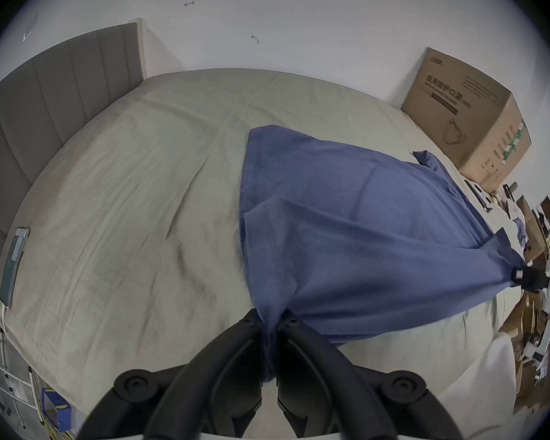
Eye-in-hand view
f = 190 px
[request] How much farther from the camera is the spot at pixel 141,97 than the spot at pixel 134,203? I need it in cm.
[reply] 23.1
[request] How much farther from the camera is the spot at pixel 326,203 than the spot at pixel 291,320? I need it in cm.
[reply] 12.2
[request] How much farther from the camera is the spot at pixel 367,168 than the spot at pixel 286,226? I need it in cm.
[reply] 8.7
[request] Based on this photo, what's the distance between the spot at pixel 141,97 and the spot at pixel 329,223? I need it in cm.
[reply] 70.2
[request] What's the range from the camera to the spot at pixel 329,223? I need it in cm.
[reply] 18.5
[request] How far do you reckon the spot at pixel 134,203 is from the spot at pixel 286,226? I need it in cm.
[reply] 20.2
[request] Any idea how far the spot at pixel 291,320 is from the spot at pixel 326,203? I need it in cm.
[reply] 14.9
